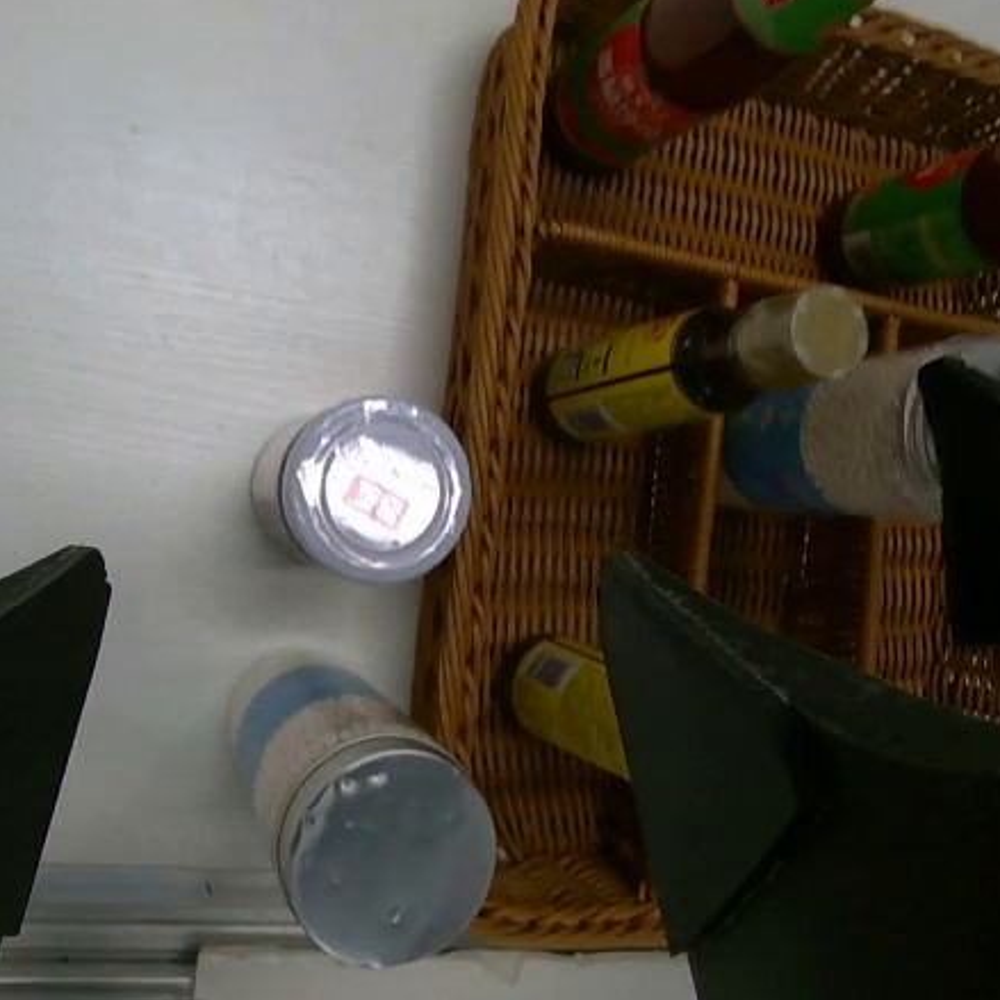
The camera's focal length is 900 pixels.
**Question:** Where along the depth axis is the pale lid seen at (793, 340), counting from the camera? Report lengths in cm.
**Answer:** 25.4

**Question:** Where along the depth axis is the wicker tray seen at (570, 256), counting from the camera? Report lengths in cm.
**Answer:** 36.3

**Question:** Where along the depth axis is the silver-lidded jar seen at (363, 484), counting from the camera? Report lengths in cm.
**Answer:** 28.5

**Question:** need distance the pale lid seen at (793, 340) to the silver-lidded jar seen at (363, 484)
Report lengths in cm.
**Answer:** 13.4

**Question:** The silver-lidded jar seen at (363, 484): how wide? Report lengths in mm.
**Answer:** 59

